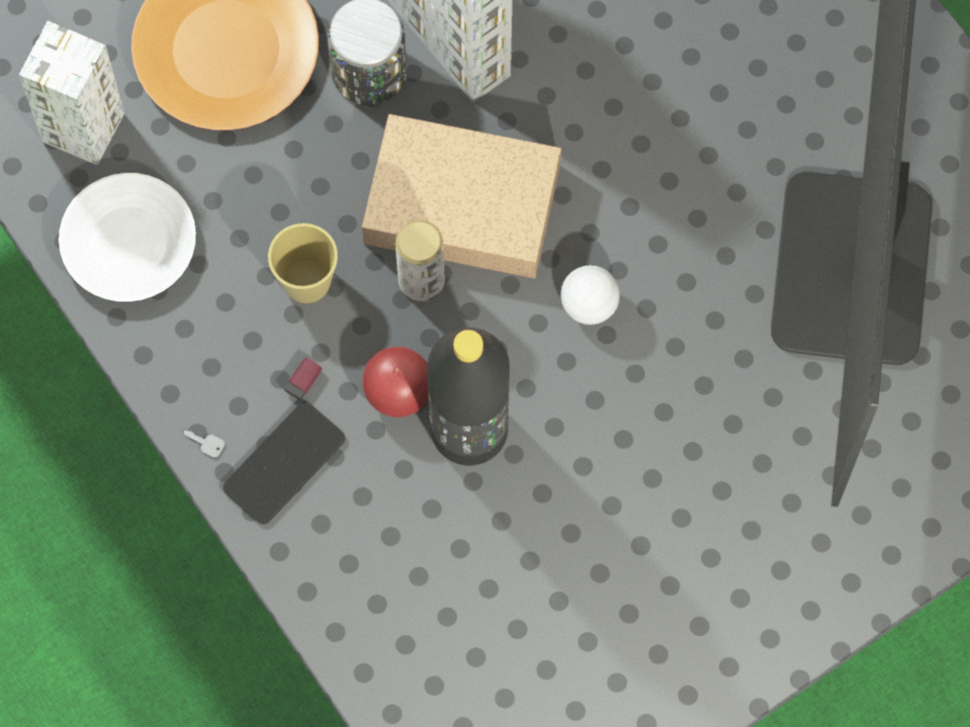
Range to the plate near <127, 237>?
Options: 21.94 m | 12.20 m | 3.78 m | 6.79 m
3.78 m
If I drew a straight line from point <787, 254> to the can near <420, 260>, how long would it be?
Options: 0.44 m | 0.21 m
0.44 m
Say how far the phone near <284, 463> is from the key near <207, 444>.
Options: 0.06 m | 0.09 m
0.09 m
Estimate the distance from the camera to the phone near <284, 463>.
Options: 3.69 m | 6.73 m
3.69 m
how far away is point <711, 40> from the camera in this shot
Options: 3.86 m | 5.90 m
3.86 m
dist the plate near <127, 237> to point <32, 300>?
Options: 1.33 m | 0.69 m
0.69 m
How far away does the key near <207, 444> sit from the point where this was shot?
Options: 3.70 m | 1.84 m | 0.92 m
3.70 m
what is distance of point <787, 254> to the camera
Options: 3.76 m | 6.63 m
3.76 m
